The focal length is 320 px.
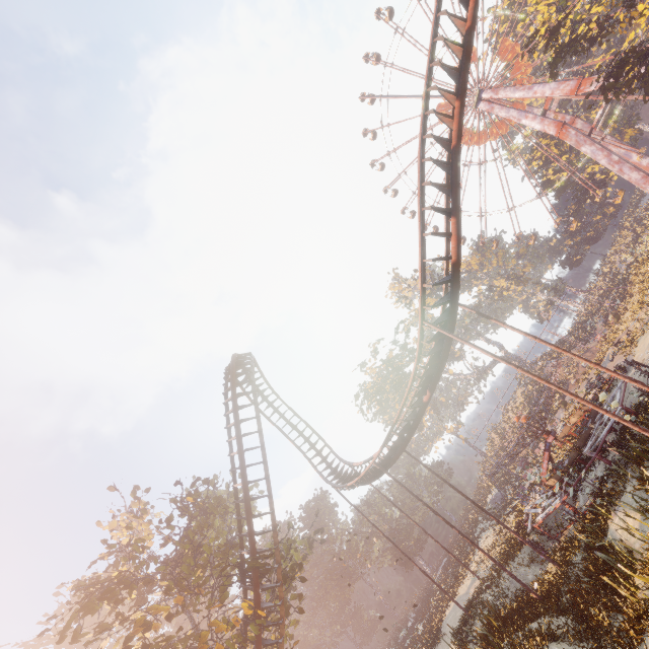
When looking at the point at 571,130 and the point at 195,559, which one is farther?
the point at 571,130

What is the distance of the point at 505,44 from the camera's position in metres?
42.7

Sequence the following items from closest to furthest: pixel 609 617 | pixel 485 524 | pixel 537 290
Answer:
pixel 609 617 < pixel 485 524 < pixel 537 290

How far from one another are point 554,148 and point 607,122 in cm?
661

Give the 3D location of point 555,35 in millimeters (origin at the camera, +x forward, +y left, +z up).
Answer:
(27078, -19251, 24074)

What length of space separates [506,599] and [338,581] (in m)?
56.8

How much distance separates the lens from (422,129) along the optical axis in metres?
12.5

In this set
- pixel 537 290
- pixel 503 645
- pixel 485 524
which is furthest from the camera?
pixel 537 290

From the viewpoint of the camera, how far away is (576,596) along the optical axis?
42.2ft

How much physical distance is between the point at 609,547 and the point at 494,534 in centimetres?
2096

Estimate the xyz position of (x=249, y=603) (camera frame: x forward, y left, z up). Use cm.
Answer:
(1773, 407, -1527)

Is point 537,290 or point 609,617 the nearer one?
point 609,617

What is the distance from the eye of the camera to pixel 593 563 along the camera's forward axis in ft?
42.6

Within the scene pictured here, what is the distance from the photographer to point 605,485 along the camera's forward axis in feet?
54.1

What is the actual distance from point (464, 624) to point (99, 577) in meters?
23.8

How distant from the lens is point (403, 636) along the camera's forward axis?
44.5 metres

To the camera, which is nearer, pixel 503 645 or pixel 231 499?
pixel 503 645

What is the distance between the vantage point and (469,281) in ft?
250

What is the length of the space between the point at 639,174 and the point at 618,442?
3685cm

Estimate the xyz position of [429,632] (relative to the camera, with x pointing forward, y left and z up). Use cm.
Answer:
(2814, -910, -2669)

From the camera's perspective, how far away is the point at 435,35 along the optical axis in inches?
490

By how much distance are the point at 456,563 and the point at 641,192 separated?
7961cm

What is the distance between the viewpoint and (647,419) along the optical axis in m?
15.6
